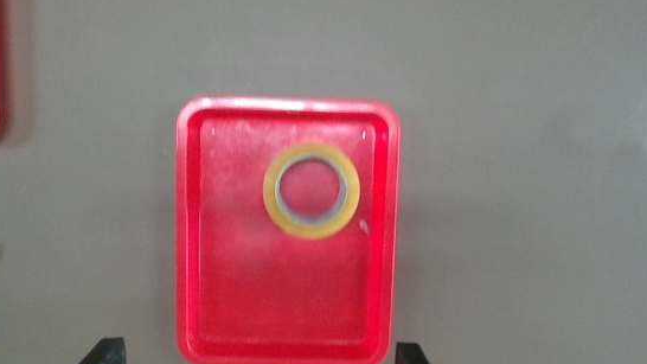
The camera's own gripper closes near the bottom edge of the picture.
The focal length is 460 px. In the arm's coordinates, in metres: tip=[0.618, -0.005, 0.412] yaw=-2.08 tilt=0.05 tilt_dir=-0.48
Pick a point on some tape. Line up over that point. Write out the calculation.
Tape: at (313, 190)
Spot straight below the gripper: (283, 213)
Gap right in the picture ≈ 0.038 m
Gap up in the picture ≈ 0.025 m
Picture right, in the arm's axes = (cos(yaw), sin(yaw)) = (cos(-2.08), sin(-2.08)) = (-0.487, -0.873)
Picture up, in the arm's axes = (-sin(yaw), cos(yaw)) = (0.873, -0.487)
Move = gap right × picture right + gap up × picture up = 0.038 × (-0.487, -0.873) + 0.025 × (0.873, -0.487) = (0.003, -0.045) m
Goal = tip + move = (0.618, -0.005) + (0.003, -0.045) = (0.621, -0.050) m
Distance to move = √(0.003² + (-0.045)²) = 0.045 m
Already lined up (within 0.02 m)? 0.045 ≥ 0.02, so no
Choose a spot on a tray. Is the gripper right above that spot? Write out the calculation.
Tray: at (268, 302)
Spot straight below the gripper: (283, 213)
Gap right in the picture ≈ -0.021 m
Gap up in the picture ≈ -0.120 m
Picture right, in the arm's axes = (cos(yaw), sin(yaw)) = (cos(-2.08), sin(-2.08)) = (-0.487, -0.873)
Picture up, in the arm's axes = (-sin(yaw), cos(yaw)) = (0.873, -0.487)
Move = gap right × picture right + gap up × picture up = -0.021 × (-0.487, -0.873) + (-0.120) × (0.873, -0.487) = (-0.095, 0.077) m
Goal = tip + move = (0.618, -0.005) + (-0.095, 0.077) = (0.523, 0.072) m
Distance to move = √((-0.095)² + 0.077²) = 0.122 m
Lined up (within 0.02 m)? 0.122 ≥ 0.02, so no
